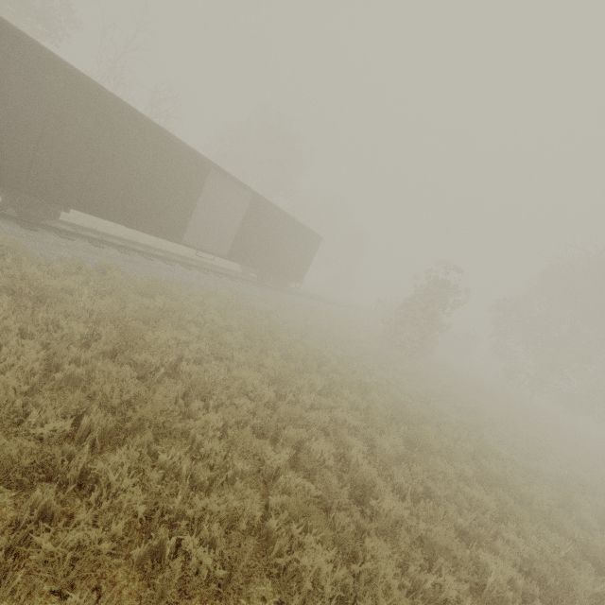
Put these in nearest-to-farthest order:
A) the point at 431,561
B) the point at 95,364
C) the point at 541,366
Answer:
the point at 431,561
the point at 95,364
the point at 541,366

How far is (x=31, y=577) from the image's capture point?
8.55 feet

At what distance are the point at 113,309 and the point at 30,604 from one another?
5.52 m

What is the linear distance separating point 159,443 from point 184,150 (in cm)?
1062

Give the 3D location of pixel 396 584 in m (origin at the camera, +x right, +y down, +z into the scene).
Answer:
(1.09, 3.26, 3.49)

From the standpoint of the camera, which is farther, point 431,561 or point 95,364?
point 95,364

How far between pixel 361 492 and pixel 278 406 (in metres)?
2.69

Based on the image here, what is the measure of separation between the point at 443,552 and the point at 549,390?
91.3 feet

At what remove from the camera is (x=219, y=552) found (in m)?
3.34

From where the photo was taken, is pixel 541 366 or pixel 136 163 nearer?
pixel 136 163

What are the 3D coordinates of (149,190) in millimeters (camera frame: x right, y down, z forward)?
(-5583, -4097, 11062)

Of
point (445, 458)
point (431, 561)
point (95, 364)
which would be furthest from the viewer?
point (445, 458)

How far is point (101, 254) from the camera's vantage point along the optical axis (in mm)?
10844

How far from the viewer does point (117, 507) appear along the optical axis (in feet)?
10.3

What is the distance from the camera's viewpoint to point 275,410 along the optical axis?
723cm

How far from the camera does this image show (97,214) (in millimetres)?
10133

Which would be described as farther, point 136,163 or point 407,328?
point 407,328

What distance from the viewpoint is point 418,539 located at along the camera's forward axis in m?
5.29

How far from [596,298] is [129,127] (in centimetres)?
3249

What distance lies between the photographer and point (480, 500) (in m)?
7.00

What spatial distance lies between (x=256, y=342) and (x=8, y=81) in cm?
921

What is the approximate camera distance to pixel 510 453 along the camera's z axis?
461 inches

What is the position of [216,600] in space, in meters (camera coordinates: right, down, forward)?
(-0.86, 3.01, 3.06)
